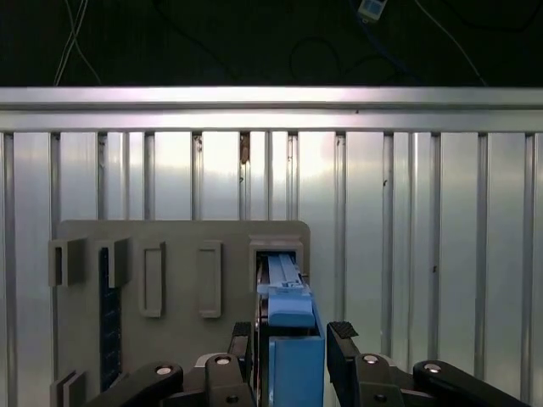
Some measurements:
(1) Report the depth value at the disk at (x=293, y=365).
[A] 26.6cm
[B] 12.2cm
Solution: B
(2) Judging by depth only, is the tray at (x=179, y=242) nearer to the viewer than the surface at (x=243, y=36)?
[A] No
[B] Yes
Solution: B
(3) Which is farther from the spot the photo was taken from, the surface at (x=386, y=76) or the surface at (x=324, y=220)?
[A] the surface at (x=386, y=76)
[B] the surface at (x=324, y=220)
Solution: A
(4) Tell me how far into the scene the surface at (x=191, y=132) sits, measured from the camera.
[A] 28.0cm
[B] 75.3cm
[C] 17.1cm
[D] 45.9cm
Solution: A
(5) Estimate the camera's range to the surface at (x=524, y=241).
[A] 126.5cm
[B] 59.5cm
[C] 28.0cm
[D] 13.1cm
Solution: C
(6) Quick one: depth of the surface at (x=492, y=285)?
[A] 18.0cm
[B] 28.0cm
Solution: B
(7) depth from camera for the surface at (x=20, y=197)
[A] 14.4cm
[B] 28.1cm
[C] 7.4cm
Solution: B
